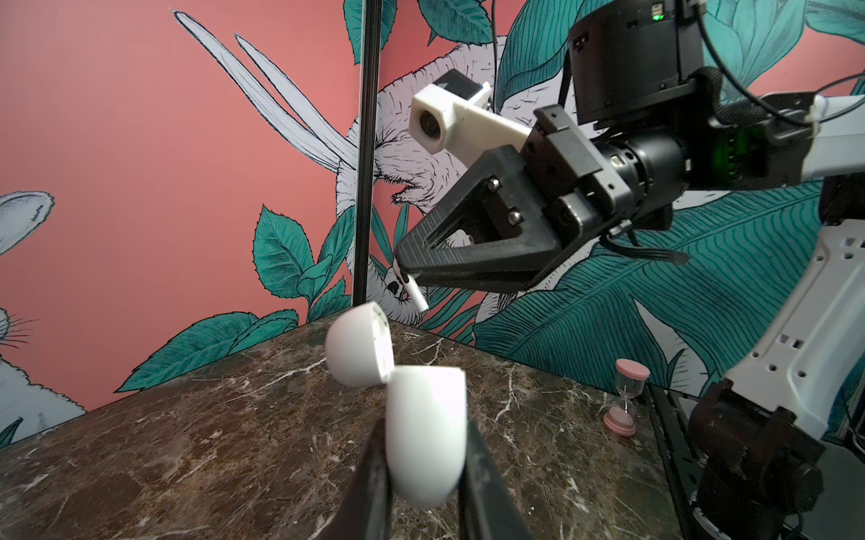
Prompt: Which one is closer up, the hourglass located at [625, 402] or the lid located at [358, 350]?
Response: the lid

